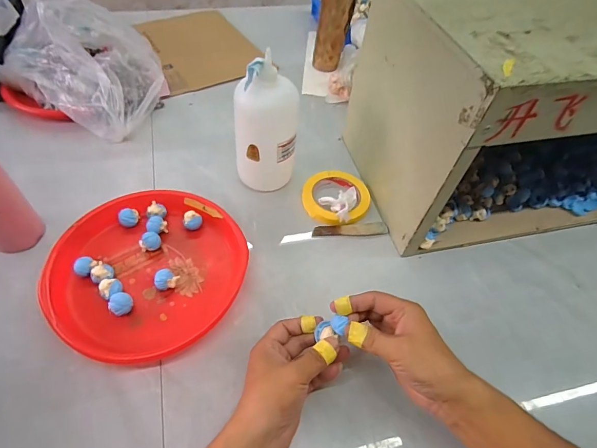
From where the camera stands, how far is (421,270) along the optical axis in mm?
542

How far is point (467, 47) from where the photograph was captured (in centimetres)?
37.6

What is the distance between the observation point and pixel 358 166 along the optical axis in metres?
0.653

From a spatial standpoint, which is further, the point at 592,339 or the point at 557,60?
the point at 592,339

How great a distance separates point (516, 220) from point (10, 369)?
720 mm

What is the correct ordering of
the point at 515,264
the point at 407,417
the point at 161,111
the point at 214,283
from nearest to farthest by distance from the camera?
the point at 407,417 → the point at 214,283 → the point at 515,264 → the point at 161,111

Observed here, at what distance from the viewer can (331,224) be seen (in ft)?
1.881

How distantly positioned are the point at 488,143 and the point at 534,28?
0.141 m

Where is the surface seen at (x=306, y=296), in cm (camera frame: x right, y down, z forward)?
(1.0, 10.0, 50.1)

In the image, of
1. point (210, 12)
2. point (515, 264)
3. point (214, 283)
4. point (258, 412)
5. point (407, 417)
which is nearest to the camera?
point (258, 412)

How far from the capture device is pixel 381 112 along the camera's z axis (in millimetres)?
552

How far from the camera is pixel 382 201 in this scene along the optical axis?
0.587 metres

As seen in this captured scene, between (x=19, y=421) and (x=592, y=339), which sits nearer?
(x=19, y=421)

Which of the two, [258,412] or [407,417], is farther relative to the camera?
[407,417]

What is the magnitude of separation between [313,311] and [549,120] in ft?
1.121

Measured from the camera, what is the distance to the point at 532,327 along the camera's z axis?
1.662 feet

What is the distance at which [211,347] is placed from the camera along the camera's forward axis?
0.440 metres

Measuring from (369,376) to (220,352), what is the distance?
18.2 cm

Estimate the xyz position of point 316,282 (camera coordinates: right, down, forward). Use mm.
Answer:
(24, 83, 514)

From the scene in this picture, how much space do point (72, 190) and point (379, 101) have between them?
1.646ft

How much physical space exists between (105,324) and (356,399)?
31.5 centimetres

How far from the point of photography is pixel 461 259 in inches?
21.92

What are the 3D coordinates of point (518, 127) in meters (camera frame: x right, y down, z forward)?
(0.223, -0.098, 0.382)
